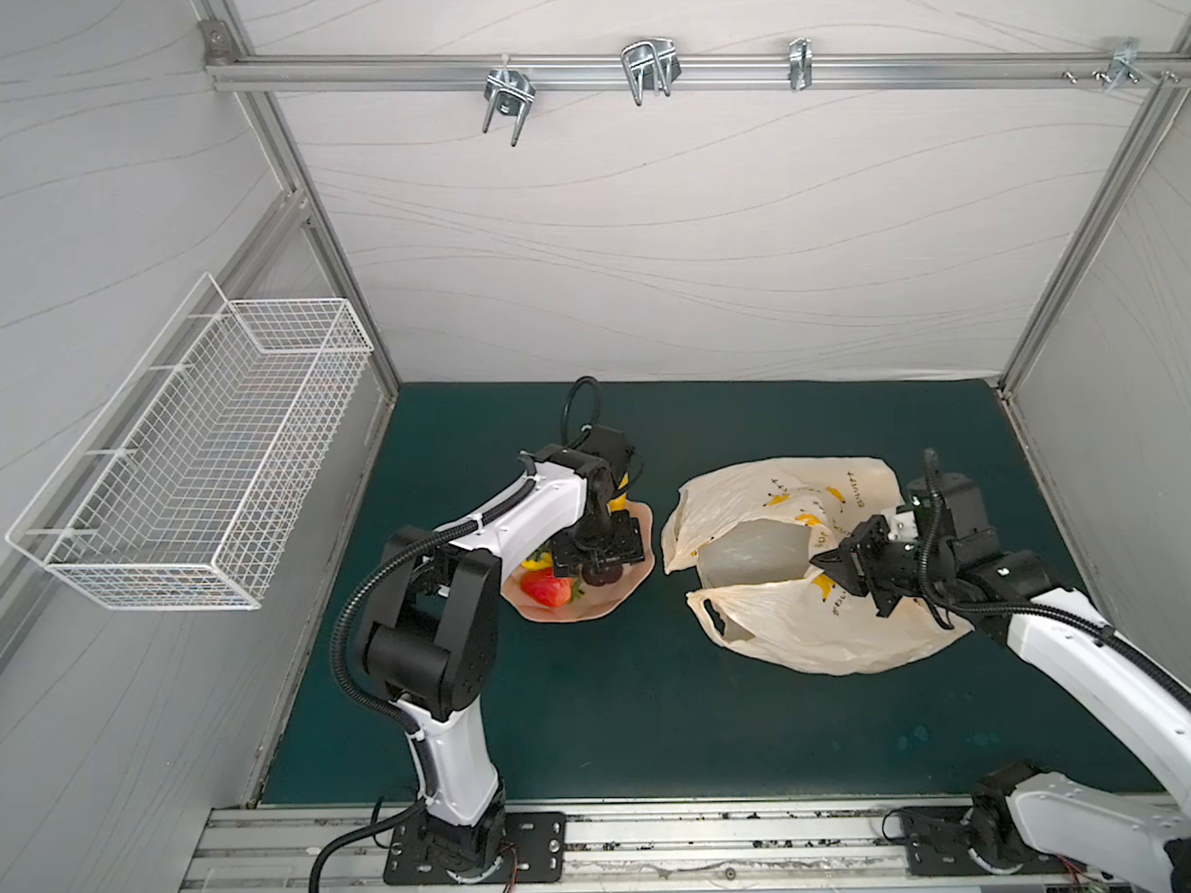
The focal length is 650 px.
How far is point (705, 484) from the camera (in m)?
0.965
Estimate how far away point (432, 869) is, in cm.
73.3
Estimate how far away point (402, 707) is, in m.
0.530
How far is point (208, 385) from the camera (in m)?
0.743
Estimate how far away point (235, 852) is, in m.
0.760
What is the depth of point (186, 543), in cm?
65.4
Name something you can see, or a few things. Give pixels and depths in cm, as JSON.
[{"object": "aluminium base rail", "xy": [243, 855], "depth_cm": 75.8}, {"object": "white wire basket", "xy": [192, 485], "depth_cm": 70.0}]
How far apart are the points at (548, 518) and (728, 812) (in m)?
0.446
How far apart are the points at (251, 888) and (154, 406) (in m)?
0.544
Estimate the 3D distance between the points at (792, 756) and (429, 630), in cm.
53.6
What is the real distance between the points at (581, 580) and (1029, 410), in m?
0.915
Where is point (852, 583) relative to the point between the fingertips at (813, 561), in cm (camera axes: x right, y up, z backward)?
2.9, -1.1, 7.7
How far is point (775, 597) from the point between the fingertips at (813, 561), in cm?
8.7
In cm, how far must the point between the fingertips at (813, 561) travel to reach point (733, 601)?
12.6
